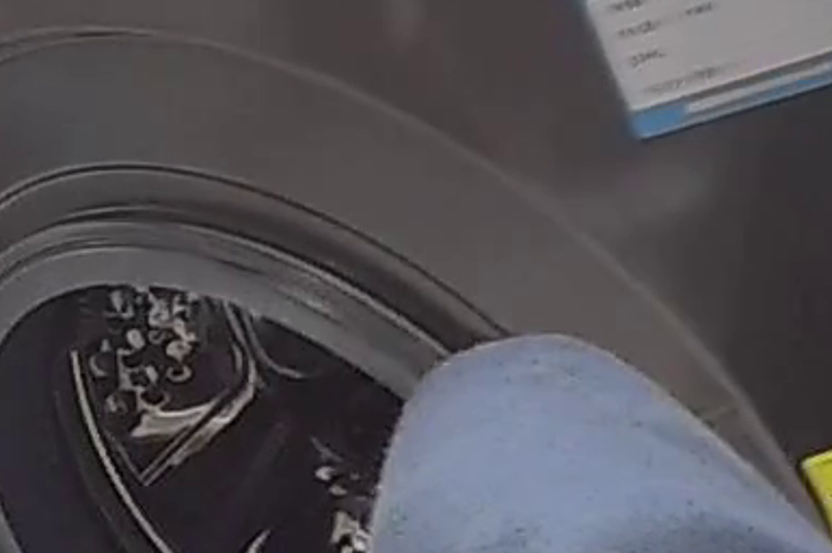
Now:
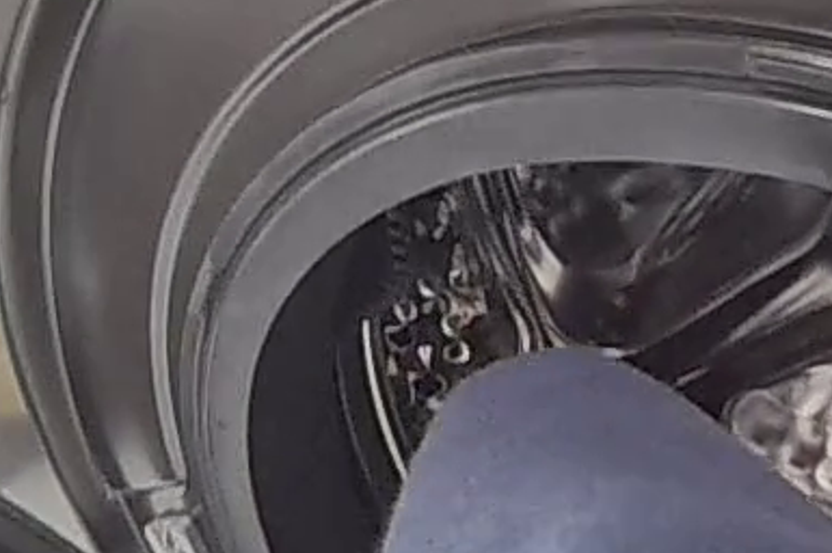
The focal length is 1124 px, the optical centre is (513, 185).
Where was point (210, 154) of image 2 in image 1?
out of view
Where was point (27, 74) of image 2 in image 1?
out of view
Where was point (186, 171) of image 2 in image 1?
out of view
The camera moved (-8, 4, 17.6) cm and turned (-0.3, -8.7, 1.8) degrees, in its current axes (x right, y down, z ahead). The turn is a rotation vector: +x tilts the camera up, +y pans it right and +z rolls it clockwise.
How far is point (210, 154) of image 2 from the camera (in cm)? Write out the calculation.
Same point in image 1: out of view, so can't triangulate
Depth by eye ≈ 26.2 cm
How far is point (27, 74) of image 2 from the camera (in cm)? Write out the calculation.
Same point in image 1: out of view, so can't triangulate
Depth by eye ≈ 27.6 cm
